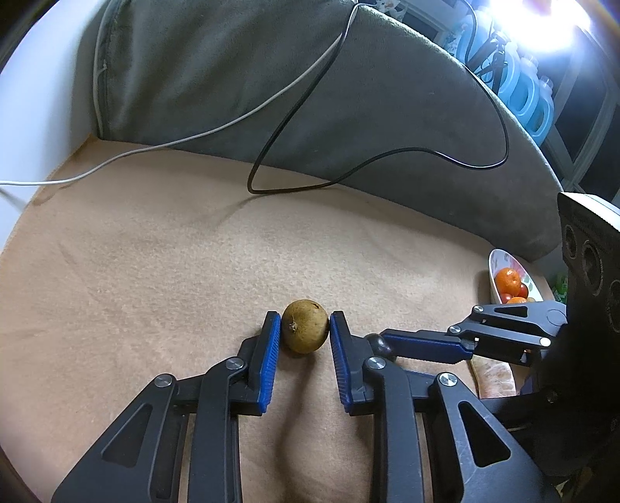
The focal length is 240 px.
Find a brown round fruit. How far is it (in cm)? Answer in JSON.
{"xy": [305, 327], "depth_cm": 11.2}
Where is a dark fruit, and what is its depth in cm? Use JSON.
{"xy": [378, 343], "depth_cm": 12.4}
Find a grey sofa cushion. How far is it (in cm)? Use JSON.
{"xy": [271, 77], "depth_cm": 16.1}
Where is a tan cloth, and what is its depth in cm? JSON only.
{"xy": [155, 271], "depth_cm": 12.1}
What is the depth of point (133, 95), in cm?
14.4
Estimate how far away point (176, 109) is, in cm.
17.1
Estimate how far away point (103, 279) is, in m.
0.103
